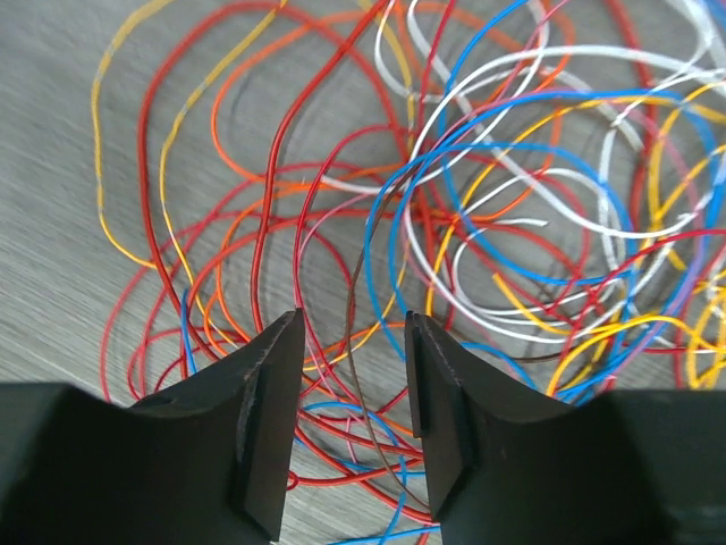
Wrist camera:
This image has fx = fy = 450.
What's the camera depth reading for the surface at [118, 115] in m? Number only.

0.207

What is the depth value of the surface at [407, 117] in m? Number only.

0.193

I need to know: is the surface at [534, 157] nearer the camera than the surface at [165, 395] is?

No

From this vantage point, how far off is the surface at [153, 152] in m? Number only.

0.208

please estimate depth for the surface at [674, 115]
I need it in m. Number only.

0.183

